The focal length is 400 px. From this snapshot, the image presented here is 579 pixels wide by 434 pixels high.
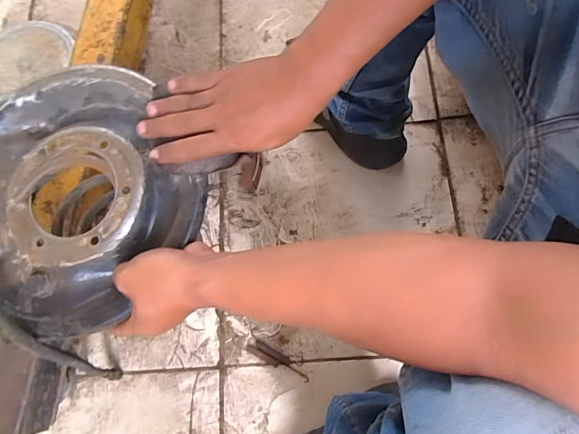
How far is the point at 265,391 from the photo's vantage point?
620 millimetres

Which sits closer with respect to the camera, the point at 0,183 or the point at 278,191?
the point at 0,183

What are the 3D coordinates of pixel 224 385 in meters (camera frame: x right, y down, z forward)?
(-0.100, 0.260, 0.626)

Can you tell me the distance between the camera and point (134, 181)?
1.316 feet

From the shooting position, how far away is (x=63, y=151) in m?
0.42

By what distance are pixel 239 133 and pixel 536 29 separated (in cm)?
27.2

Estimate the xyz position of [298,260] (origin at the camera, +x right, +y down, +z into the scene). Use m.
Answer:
(0.007, 0.031, 0.285)

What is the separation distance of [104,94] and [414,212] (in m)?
0.50

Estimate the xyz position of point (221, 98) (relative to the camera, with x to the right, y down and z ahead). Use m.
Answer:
(-0.060, -0.105, 0.360)

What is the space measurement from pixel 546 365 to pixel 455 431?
5.3cm

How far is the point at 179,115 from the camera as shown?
14.96 inches

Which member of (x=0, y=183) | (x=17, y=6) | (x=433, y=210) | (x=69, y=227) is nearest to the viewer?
(x=0, y=183)

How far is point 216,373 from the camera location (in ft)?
2.07

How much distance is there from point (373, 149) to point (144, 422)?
22.63 inches

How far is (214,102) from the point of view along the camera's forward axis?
37.0 centimetres

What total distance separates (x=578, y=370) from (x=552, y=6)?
308 mm

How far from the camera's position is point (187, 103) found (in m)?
0.38

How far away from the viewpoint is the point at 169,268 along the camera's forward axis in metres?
0.32

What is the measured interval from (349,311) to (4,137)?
16.05 inches

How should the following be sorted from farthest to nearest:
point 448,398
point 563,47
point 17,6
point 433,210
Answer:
point 17,6 > point 433,210 > point 563,47 > point 448,398

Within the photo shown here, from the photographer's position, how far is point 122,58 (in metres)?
0.63

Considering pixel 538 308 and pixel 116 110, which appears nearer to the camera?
pixel 538 308

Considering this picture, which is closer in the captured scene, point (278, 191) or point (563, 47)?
point (563, 47)
